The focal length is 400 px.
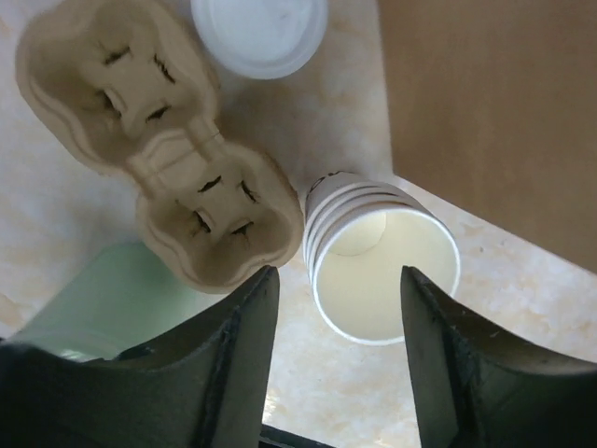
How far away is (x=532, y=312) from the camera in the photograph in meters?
0.444

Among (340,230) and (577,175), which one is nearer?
(577,175)

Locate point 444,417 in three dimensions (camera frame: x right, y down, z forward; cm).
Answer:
(3.0, 4.0, 8.0)

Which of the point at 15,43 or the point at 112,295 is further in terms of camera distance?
the point at 15,43

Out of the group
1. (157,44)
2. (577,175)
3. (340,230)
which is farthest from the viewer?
(157,44)

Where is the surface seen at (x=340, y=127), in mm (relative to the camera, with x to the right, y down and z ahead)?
(39, -87, 361)

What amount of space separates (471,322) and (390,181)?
11.88 inches

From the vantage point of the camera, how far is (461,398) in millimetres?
69

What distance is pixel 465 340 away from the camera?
77mm

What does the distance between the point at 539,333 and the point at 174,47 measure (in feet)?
1.578

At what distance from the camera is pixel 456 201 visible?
272 mm

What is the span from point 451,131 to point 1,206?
0.365m

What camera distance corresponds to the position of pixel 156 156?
11.06 inches

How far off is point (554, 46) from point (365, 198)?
4.79 inches

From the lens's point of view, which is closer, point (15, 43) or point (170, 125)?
point (170, 125)

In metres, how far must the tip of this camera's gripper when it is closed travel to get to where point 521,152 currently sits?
0.119

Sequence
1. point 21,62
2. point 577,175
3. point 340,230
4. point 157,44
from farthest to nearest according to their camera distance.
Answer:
point 157,44
point 21,62
point 340,230
point 577,175

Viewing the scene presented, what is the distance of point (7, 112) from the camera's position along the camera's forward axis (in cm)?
33.7

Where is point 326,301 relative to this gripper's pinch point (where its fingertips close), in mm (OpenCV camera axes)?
(2, 28, 98)

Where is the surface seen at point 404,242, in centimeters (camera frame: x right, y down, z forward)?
(8.1, 1.4, 30.1)

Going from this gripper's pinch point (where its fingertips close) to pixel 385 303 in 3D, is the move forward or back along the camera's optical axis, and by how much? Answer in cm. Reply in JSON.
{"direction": "forward", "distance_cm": 12.5}

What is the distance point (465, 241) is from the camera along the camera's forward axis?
0.407 m

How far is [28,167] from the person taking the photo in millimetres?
351

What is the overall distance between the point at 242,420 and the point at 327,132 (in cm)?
29.9

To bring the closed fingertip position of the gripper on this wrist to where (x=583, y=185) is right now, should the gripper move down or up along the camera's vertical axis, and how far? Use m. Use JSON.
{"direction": "up", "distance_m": 0.036}

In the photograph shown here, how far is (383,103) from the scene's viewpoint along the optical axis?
14.07 inches

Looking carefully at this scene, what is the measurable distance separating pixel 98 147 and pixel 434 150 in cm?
23.3
